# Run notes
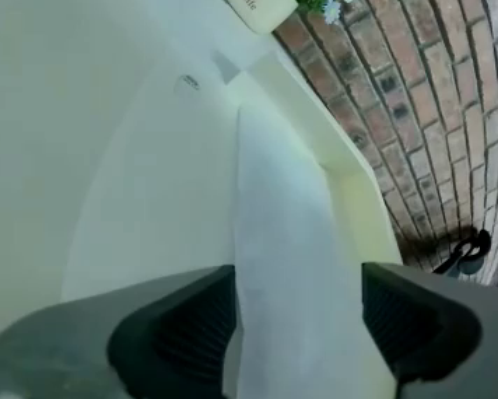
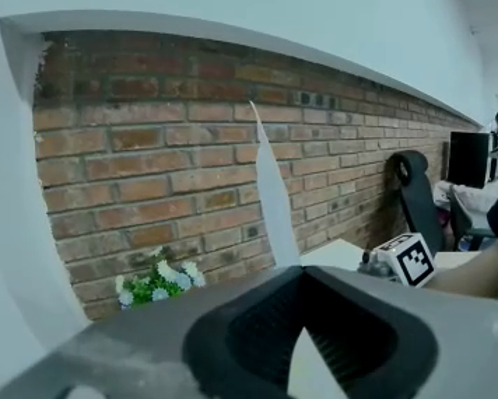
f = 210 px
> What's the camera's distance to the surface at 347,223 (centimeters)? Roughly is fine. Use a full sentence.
The distance between the lens and the surface at 347,223 is 86 cm.
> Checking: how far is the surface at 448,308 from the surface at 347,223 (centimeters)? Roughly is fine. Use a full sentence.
The surface at 347,223 lies at a distance from the surface at 448,308 of about 90 cm.
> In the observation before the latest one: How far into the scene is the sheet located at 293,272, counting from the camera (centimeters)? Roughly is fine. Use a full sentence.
The estimated depth of the sheet located at 293,272 from the camera is 15 cm.
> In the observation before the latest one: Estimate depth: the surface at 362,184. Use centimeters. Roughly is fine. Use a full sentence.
The depth of the surface at 362,184 is 23 cm.
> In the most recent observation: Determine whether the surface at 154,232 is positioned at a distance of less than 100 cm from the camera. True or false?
true
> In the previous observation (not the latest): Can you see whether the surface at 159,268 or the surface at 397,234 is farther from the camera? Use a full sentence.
Between the surface at 159,268 and the surface at 397,234, the one lying at greater depth is the surface at 397,234.
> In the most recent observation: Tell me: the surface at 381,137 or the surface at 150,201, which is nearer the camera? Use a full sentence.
In the comparison between the surface at 381,137 and the surface at 150,201, the closer to the camera is the surface at 150,201.
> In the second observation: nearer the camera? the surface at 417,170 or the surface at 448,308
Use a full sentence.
In the comparison between the surface at 417,170 and the surface at 448,308, the closer to the camera is the surface at 448,308.
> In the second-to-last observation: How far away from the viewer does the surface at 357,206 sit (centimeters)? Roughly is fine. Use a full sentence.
The surface at 357,206 is at a depth of 23 cm.
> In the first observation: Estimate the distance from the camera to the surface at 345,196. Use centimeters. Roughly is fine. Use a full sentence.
The camera sees the surface at 345,196 at a depth of 24 cm.
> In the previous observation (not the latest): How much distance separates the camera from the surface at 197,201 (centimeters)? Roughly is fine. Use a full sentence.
The camera is separated from the surface at 197,201 by 12 cm.
